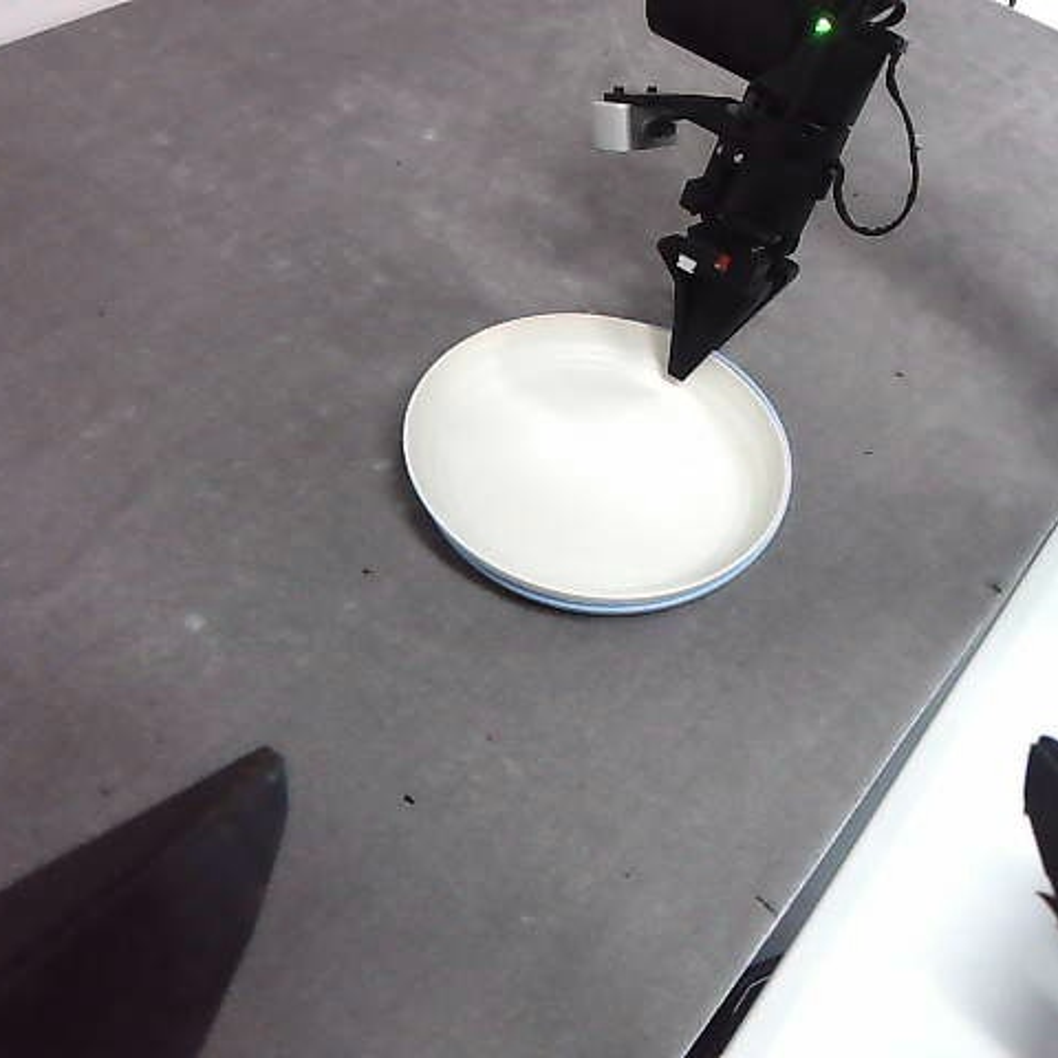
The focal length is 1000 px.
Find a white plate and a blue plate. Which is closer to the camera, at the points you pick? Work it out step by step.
White plate: at (587, 455), depth ~ 54.8 cm
Blue plate: at (602, 602), depth ~ 48.8 cm
Comparison: 48.8 < 54.8
Closer to the camera: blue plate
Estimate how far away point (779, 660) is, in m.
0.50
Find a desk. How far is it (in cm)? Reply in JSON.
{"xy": [203, 329], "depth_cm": 58.0}
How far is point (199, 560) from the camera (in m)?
0.49
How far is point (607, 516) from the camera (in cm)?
52.5
